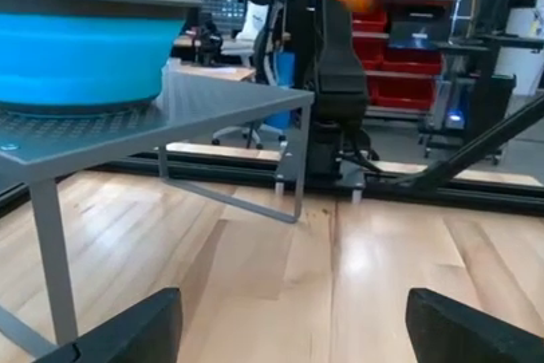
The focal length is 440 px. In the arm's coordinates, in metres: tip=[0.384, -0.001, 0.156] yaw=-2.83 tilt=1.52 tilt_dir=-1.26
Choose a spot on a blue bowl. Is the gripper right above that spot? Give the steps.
Blue bowl: pixel (56, 63)
Spot straight below the gripper: below the image
Gap right in the image ≈ -0.143 m
Gap up in the image ≈ 0.202 m
Image right, in the arm's axes = (cos(yaw), sin(yaw)) = (cos(-2.83), sin(-2.83)) = (-0.952, -0.307)
Image up, in the arm's axes = (-sin(yaw), cos(yaw)) = (0.307, -0.952)
Move = gap right × image right + gap up × image up = -0.143 × (-0.952, -0.307) + 0.202 × (0.307, -0.952) = (0.198, -0.148) m
New position = tip + move = (0.384, -0.001) + (0.198, -0.148) = (0.582, -0.149) m
Distance to move = √(0.198² + (-0.148)²) = 0.247 m
Lined up (within 0.02 m)? 0.247 ≥ 0.02, so no
